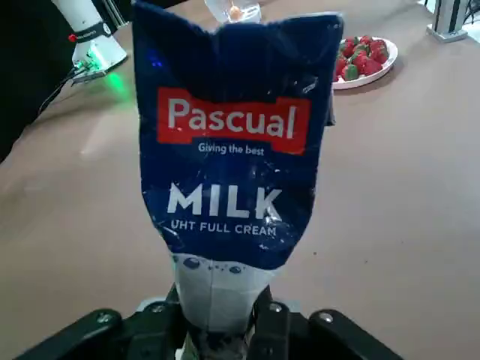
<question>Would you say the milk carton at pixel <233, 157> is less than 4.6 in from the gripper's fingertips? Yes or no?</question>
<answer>Yes</answer>
